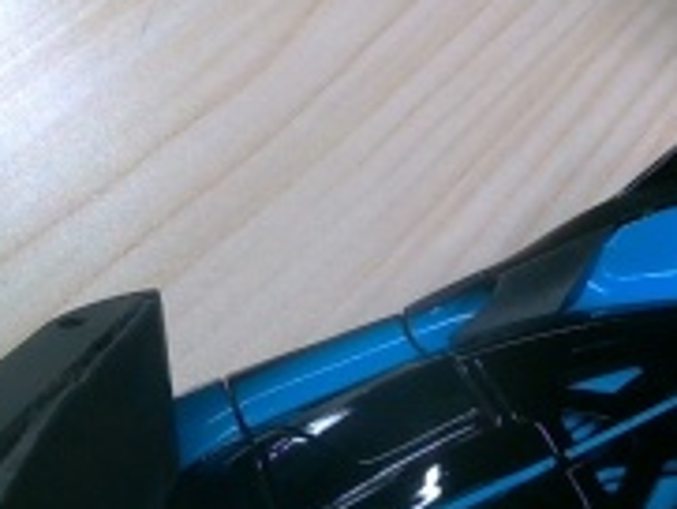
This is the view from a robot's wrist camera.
In this image, the depth of the spot at <147, 402> is roughly 8.6 centimetres.
From the lens, the spot at <375, 301> is about 13.8 centimetres away.
The camera is separated from the spot at <211, 136> by 16.0 centimetres.
